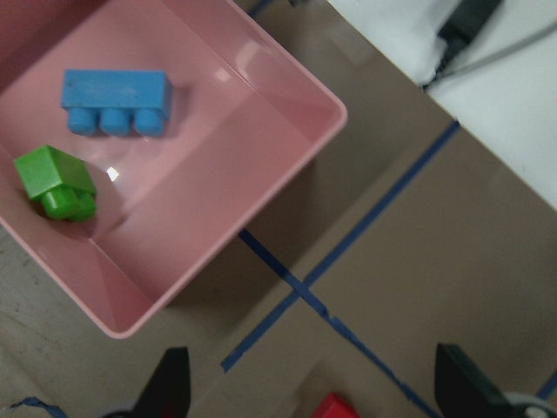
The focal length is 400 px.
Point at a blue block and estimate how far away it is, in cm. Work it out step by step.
Location: (110, 99)
Endpoints: (62, 101), (169, 104)
Size in pixels = sqrt((169 - 62)^2 + (104 - 101)^2) = 107 px
Real size: about 9.7 cm
Depth = focal length * real size / size in pixels = 400 * 9.7 / 107 = 36.3 cm
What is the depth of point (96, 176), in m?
0.399
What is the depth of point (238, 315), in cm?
38.4
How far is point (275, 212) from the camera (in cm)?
39.8
